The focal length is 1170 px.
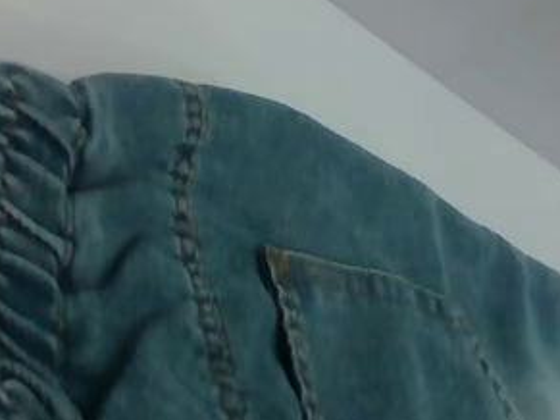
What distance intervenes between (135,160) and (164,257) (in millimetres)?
26

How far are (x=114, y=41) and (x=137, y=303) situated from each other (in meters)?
0.10

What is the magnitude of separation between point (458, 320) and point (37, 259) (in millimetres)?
200

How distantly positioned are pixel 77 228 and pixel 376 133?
0.666 ft

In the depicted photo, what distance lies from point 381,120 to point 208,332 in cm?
18.9

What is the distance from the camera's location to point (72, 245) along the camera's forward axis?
10.97 inches

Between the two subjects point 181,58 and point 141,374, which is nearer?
point 141,374

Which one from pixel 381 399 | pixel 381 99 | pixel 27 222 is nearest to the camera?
pixel 27 222

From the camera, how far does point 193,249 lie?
32.0 centimetres

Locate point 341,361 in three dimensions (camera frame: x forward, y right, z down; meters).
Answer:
(0.353, 0.019, 0.046)

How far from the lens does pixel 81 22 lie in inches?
13.85

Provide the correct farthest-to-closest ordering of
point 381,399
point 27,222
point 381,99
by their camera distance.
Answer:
point 381,99
point 381,399
point 27,222

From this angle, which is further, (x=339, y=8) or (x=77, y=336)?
(x=339, y=8)

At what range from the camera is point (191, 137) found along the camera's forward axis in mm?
332

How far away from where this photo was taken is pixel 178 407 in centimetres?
28.2

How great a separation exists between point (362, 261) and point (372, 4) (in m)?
0.14

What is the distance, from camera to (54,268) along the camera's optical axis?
269 mm

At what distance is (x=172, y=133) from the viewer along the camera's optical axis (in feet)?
1.06

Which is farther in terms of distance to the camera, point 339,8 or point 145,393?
point 339,8

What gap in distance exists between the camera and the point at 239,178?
350 mm

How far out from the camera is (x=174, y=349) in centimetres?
29.3

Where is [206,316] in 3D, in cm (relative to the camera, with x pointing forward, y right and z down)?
(31.1, -1.9, 2.8)

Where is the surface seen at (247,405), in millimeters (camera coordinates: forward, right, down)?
(304, -8, 51)
